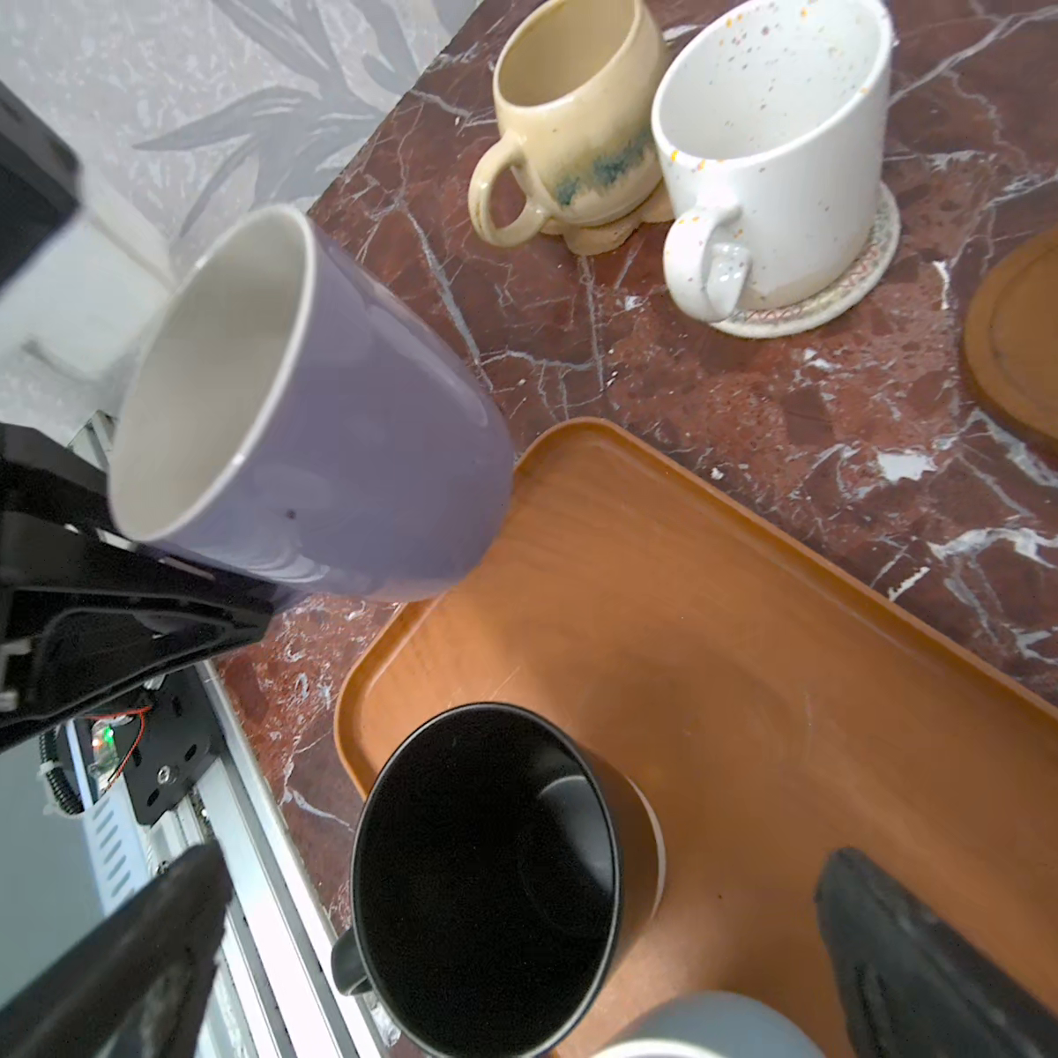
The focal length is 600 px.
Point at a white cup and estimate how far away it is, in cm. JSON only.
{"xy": [774, 90], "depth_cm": 28.2}
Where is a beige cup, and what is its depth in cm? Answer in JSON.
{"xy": [550, 112], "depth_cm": 30.7}
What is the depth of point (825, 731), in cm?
23.6
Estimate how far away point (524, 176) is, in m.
0.346
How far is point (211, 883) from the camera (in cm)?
8.9
